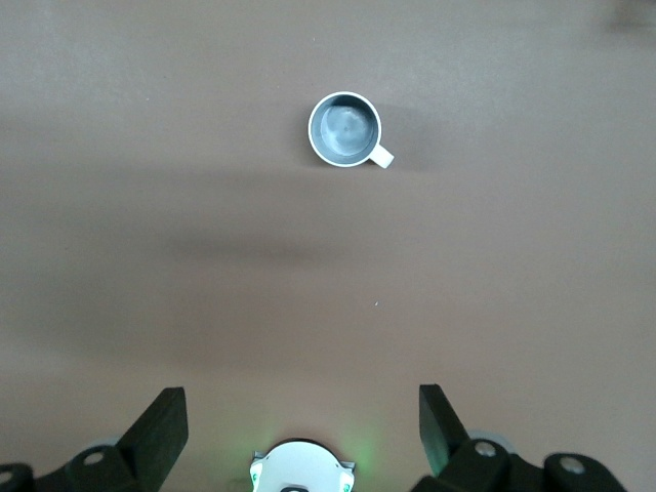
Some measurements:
Please estimate how far the cup at (344, 122) lies ahead of the gripper tips along its pointing axis. Report lengths in m. Answer in JSON.
=> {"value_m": 0.385}
How far to the left or right of where the gripper is pointing is the cup at (344, 122)? Report lengths in m. Answer in JSON. Positive means right.
=> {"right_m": 0.033}
What vertical offset, in the gripper frame, lies between the cup at (344, 122) and the gripper's approach axis? Report lengths in m. Answer in JSON. Positive means up.
=> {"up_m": 0.182}
